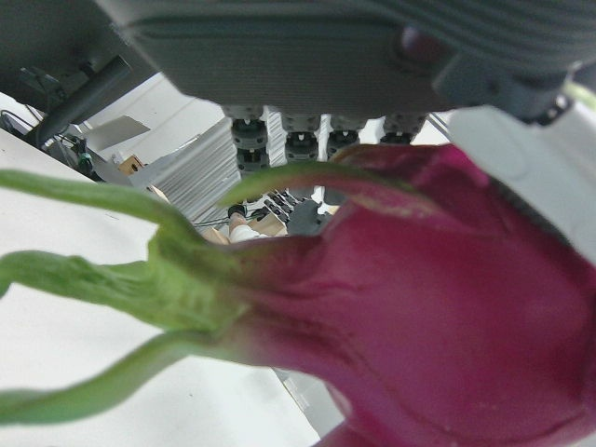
Input: Can you tell me which is farther away, point (524,32) or point (393,192)?
Output: Point (393,192).
Input: How much distance lies between point (380,356) and the dragon fruit seen at (447,318), point to point? Roughly is fine. Write numbers in words.
Output: Eighteen millimetres.
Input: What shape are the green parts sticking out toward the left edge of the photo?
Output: Long, curved and narrow
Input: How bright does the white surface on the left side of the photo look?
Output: It looks very bright and washed out, with little detail visible.
Input: How far into the scene is point (380,356), counting from the camera? Roughly is fine. Write numbers in words.
Output: One hundred one millimetres.
Input: Which is farther out, point (373,367) or point (203,242)?
Output: Point (203,242).
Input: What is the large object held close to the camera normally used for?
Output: It is normally eaten as food.
